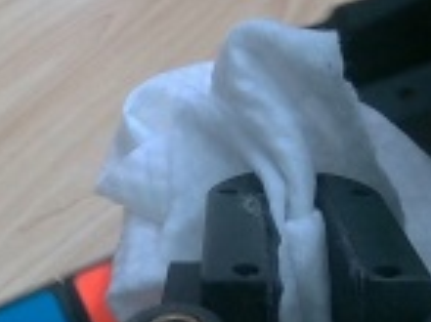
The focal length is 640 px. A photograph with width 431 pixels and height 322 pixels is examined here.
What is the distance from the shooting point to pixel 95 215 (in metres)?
0.25

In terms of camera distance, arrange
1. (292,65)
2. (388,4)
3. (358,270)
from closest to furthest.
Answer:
(358,270), (292,65), (388,4)

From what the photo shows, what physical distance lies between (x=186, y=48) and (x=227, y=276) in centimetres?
24.8

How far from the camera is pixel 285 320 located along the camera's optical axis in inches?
3.38

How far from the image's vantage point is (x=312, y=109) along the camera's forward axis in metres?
0.10

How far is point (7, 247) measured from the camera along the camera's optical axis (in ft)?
0.78

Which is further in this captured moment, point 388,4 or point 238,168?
point 388,4

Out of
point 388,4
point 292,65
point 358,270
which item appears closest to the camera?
point 358,270

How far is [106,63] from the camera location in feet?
1.00

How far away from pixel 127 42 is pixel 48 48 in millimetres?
38

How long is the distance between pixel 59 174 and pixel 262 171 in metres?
0.18

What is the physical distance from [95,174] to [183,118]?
0.17m

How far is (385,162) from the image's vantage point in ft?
0.32

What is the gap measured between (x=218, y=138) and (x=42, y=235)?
15.8 centimetres

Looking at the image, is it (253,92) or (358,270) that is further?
(253,92)

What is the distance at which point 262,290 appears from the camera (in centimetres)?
7.5

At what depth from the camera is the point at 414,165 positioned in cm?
9.8

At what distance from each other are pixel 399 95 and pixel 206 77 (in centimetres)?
4.2

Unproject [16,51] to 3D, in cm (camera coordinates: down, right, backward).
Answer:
(-5.2, -9.5, -31.0)

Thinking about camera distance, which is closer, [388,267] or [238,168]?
[388,267]

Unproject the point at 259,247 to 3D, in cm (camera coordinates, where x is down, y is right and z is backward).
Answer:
(1.1, 0.6, -8.2)

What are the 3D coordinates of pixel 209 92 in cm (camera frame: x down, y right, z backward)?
(-1.1, -0.1, -10.3)

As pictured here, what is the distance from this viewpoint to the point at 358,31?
0.13 meters
